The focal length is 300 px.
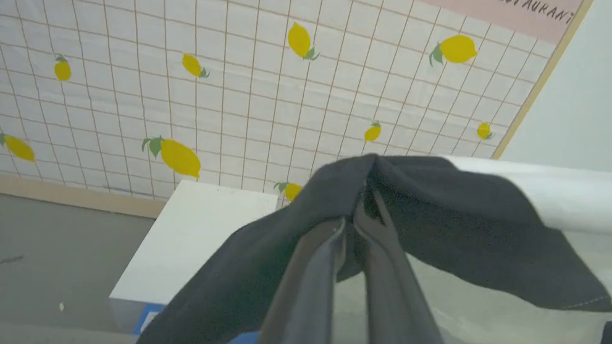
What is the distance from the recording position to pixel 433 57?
52.9 cm

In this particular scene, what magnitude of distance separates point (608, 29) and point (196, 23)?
0.920m

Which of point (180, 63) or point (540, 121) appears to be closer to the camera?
point (180, 63)

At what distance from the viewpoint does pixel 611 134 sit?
0.784 metres

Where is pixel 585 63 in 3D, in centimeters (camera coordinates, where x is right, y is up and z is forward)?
(70.7, 27.6, 67.3)

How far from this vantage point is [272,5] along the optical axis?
1.616 feet

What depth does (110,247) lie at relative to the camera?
2.362ft

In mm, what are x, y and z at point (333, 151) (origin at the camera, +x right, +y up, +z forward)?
(58, 46, 657)

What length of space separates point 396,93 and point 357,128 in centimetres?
10.5

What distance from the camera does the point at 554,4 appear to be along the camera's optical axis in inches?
18.29

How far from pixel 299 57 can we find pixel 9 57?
52.2cm

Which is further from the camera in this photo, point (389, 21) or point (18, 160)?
point (18, 160)

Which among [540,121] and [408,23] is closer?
[408,23]

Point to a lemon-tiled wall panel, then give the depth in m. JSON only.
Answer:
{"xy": [190, 73], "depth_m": 0.567}

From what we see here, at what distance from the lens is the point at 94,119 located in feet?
2.074

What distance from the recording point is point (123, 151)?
67.6 cm

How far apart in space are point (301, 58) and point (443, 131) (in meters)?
0.333

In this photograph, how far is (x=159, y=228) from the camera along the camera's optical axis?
0.615 meters
